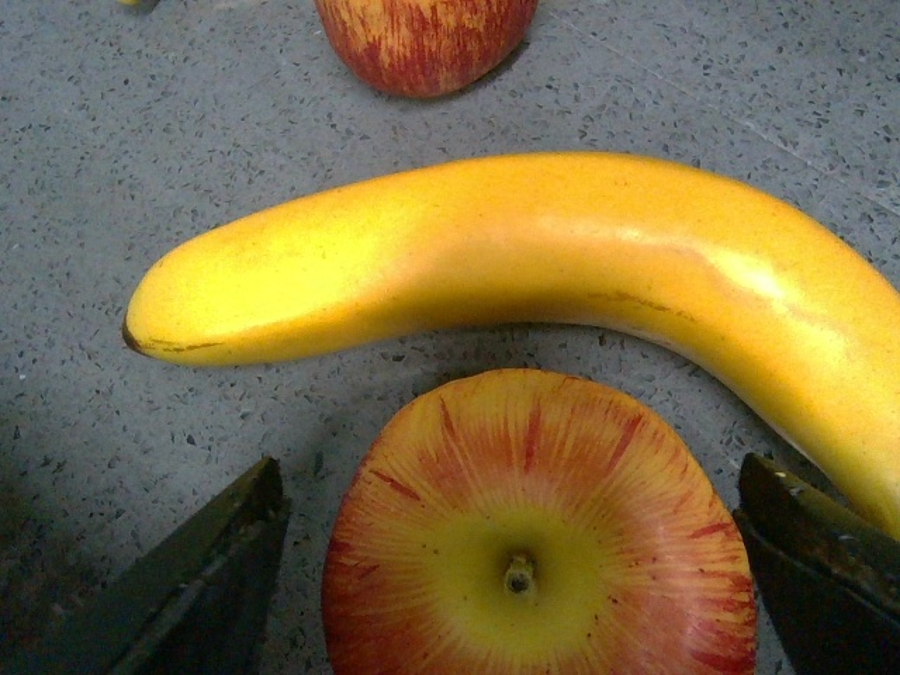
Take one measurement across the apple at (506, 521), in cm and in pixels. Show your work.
Physical span ≈ 5.8 cm
Opposite edges: (336, 521), (733, 521)
Span in pixels = 733 - 336 = 397 px
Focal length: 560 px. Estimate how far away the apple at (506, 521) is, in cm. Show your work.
Depth = focal length · physical span / span in pixels = 560 · 5.8 / 397 = 8.2 cm
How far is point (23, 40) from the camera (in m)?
0.209
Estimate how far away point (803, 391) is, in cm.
11.0
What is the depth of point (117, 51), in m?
0.202
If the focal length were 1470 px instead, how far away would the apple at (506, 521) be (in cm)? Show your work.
Depth = focal length · physical span / span in pixels = 1470 · 5.8 / 397 = 21.5 cm
